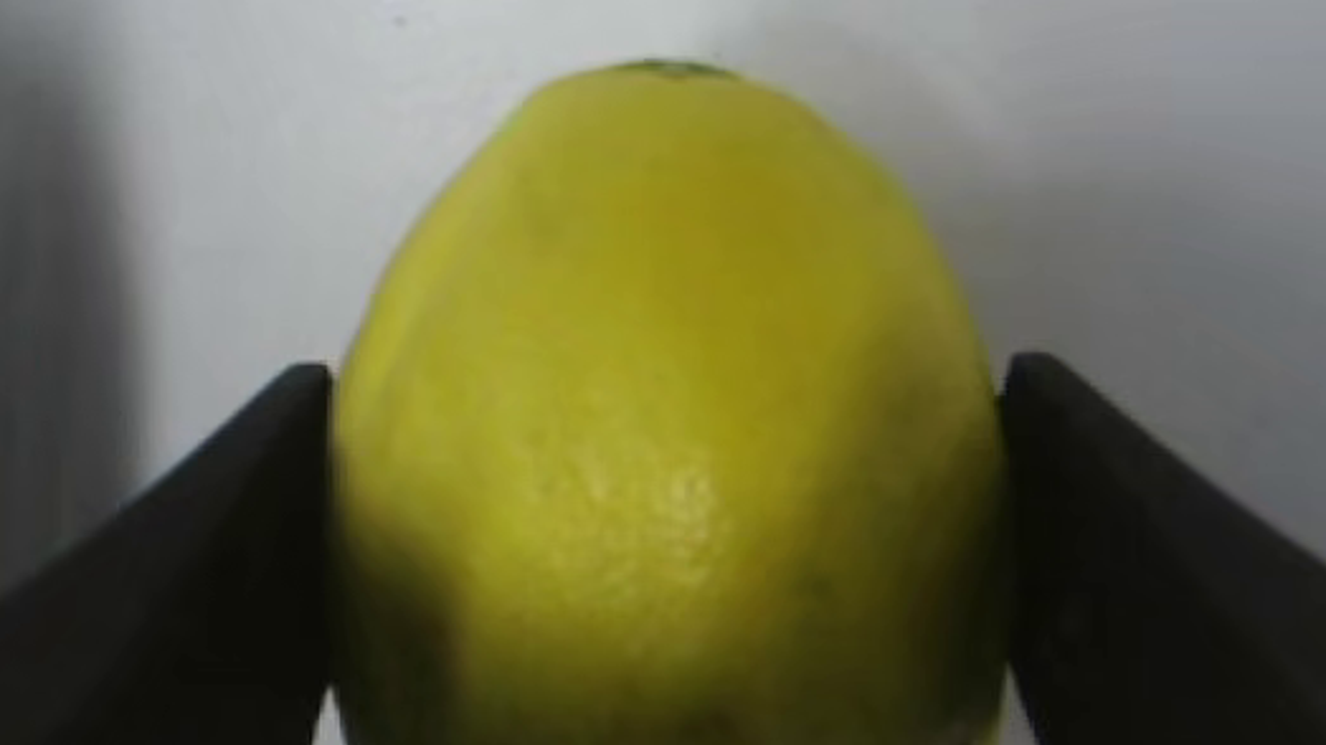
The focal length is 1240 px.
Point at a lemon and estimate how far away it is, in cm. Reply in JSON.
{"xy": [670, 470], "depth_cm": 8.6}
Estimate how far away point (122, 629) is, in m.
0.076
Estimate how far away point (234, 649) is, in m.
0.091
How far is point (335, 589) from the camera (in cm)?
10.5
